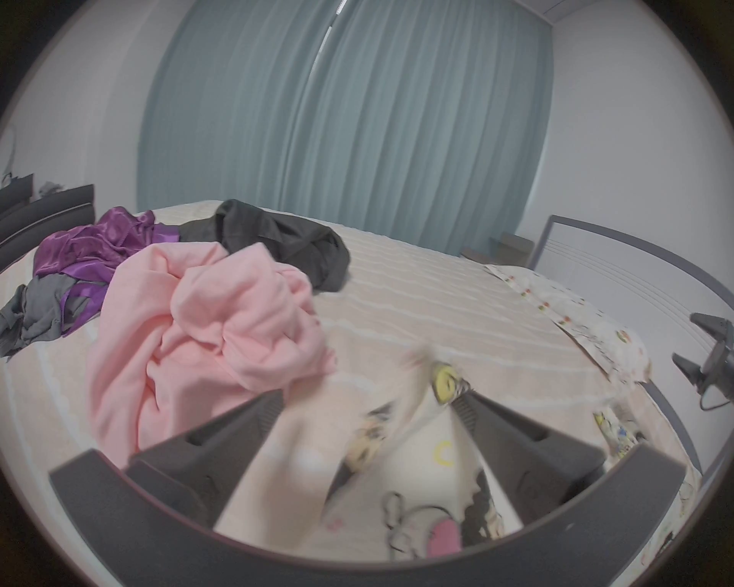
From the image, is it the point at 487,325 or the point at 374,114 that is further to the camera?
the point at 374,114

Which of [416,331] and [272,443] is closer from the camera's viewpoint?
[272,443]

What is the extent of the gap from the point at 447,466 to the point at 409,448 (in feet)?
0.103

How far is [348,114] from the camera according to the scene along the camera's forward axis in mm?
924

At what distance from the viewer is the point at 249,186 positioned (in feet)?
3.636

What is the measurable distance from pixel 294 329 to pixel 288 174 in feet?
4.228

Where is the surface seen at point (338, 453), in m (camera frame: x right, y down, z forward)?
(-0.017, 0.103, 0.105)

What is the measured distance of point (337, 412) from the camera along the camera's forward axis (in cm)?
13.6

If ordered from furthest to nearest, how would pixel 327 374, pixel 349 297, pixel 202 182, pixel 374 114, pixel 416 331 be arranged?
pixel 202 182 > pixel 374 114 > pixel 349 297 > pixel 416 331 > pixel 327 374

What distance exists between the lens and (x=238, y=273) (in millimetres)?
99

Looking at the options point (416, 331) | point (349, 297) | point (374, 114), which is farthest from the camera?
point (374, 114)

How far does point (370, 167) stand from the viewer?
3.515ft

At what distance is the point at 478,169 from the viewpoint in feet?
3.467

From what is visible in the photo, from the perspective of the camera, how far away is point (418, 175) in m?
1.086

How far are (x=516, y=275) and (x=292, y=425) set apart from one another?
2.898 ft

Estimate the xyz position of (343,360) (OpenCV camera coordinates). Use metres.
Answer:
(-0.022, 0.067, 0.189)

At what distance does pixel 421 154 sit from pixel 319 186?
65.8cm

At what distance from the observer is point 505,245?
115.7 centimetres

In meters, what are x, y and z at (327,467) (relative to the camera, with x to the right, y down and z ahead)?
(-0.023, 0.105, 0.095)

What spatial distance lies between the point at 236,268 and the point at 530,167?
175.7 cm

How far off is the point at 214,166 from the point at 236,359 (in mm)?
1655

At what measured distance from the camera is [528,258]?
1005 millimetres

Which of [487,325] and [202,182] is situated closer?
[487,325]
